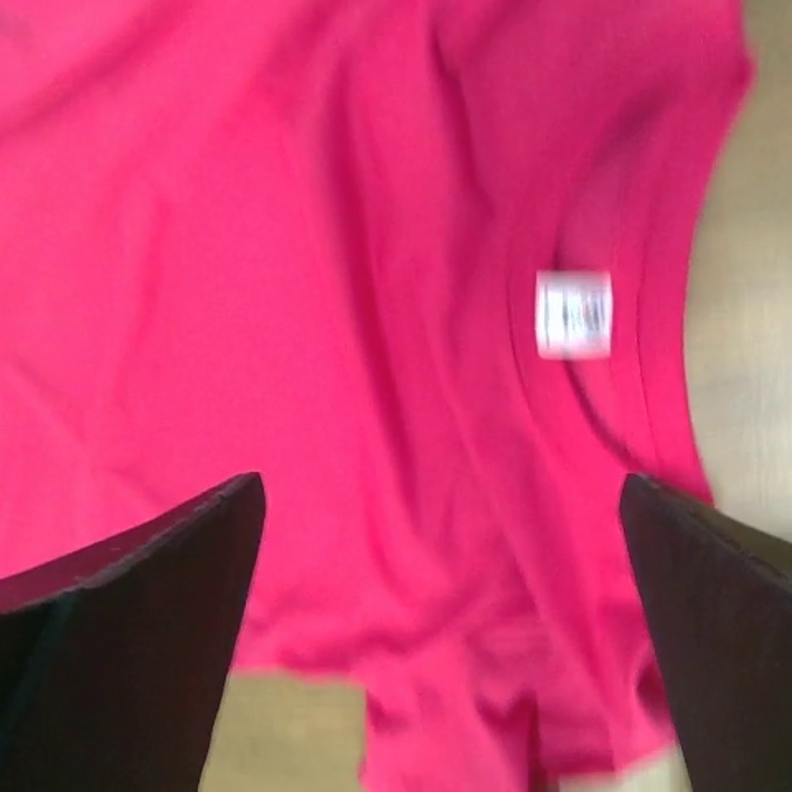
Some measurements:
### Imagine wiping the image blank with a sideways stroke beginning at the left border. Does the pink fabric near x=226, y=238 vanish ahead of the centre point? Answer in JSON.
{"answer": "yes"}

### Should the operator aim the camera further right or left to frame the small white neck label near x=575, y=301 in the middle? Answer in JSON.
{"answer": "right"}

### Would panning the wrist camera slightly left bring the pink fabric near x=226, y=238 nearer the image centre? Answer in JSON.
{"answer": "yes"}

